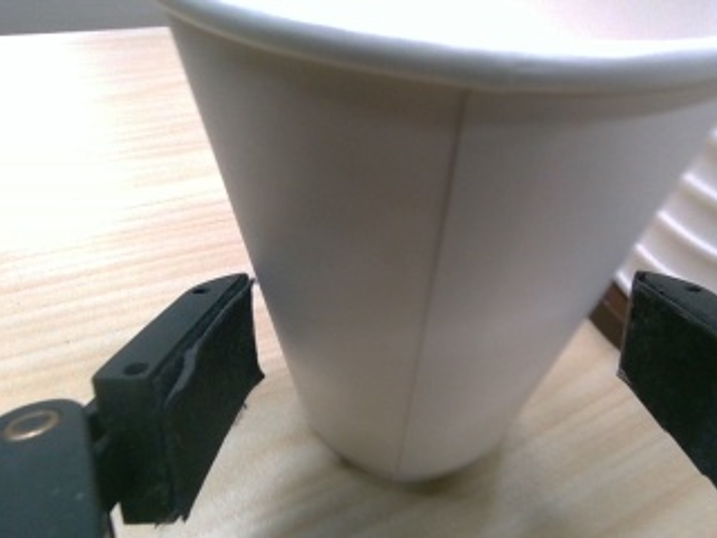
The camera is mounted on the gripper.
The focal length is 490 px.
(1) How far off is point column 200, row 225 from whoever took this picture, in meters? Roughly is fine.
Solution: It's roughly 0.20m from the lens.
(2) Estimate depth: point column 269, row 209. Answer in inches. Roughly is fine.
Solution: I'd estimate 3in.
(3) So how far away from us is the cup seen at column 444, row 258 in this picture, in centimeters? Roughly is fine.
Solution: That's 6cm.
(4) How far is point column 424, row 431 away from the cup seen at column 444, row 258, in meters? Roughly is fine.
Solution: 0.05m
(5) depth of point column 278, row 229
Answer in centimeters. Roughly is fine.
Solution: Roughly 7cm from the viewpoint.
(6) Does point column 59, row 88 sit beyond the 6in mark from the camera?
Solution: yes
